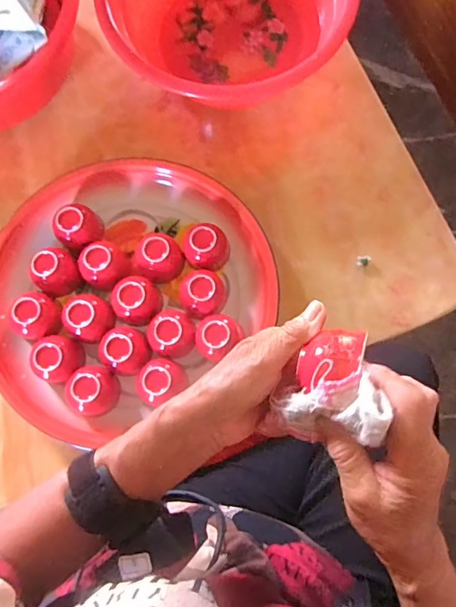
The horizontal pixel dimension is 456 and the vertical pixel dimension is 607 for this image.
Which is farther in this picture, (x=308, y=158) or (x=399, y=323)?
(x=308, y=158)

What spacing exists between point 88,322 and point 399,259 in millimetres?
375

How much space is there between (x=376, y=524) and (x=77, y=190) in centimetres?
49.8

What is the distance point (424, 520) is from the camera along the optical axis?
0.272 m

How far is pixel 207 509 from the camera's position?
45.2 centimetres

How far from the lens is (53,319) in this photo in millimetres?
568

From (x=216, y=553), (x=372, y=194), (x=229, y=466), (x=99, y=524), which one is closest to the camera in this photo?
(x=99, y=524)

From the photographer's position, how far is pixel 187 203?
599 millimetres

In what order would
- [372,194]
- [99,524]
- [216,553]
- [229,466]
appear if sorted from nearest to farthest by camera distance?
[99,524] < [216,553] < [229,466] < [372,194]

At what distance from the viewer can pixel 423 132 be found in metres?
1.290

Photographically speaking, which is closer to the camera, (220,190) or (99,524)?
(99,524)

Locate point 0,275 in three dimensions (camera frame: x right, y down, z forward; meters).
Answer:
(-0.262, -0.032, 0.570)

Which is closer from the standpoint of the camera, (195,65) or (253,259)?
(253,259)

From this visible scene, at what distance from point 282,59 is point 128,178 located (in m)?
0.263

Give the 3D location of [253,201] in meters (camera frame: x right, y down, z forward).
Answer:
(0.034, -0.128, 0.603)

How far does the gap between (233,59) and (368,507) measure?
591mm

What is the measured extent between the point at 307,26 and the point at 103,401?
1.814 ft

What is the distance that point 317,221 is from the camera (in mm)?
594

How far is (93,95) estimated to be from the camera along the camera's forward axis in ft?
2.117

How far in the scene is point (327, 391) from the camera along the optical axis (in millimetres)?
278

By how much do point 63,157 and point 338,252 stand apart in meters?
0.373

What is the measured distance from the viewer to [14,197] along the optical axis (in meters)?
0.625

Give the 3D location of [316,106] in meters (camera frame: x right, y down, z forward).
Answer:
(0.120, -0.264, 0.635)
